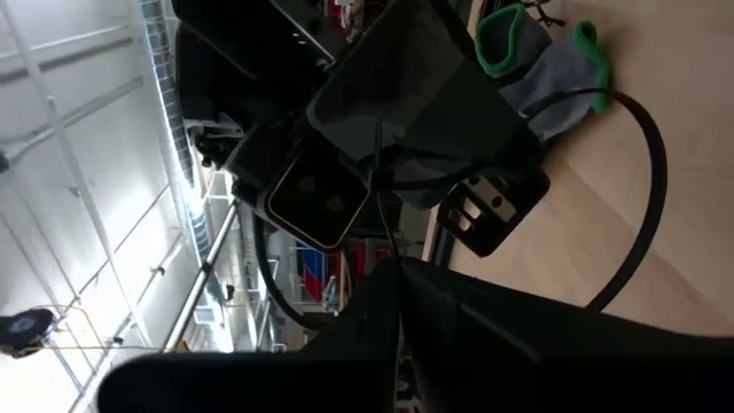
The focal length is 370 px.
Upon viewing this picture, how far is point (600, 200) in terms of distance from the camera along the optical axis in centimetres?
30.4

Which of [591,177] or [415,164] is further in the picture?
[591,177]

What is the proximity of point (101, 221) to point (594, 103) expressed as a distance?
3.741 metres

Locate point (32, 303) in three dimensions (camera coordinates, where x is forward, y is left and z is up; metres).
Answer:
(2.654, 2.430, -0.676)

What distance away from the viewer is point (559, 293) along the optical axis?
35.8cm

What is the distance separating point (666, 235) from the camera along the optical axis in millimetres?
240

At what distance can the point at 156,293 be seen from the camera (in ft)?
13.506

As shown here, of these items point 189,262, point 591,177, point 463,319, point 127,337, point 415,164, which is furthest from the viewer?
point 189,262

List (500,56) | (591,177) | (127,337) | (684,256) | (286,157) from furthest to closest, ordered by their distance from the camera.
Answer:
(127,337), (500,56), (591,177), (684,256), (286,157)

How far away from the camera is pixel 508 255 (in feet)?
1.542

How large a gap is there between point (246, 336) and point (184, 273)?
1253 millimetres

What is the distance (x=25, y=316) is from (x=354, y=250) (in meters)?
2.949

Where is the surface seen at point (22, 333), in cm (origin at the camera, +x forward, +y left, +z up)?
(227.8, 214.6, -76.4)

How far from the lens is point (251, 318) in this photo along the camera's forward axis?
204.18 inches

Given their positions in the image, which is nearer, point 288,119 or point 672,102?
point 288,119

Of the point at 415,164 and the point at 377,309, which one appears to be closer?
the point at 377,309

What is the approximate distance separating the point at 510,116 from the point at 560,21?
1.156ft

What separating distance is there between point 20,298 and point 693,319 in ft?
11.688

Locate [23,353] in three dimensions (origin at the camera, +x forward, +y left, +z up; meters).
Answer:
(2.285, 2.145, -0.894)

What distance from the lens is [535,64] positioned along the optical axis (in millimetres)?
351

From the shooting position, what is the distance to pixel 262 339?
522.6 cm

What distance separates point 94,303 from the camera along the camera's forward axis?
3230mm

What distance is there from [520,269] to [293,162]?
349mm
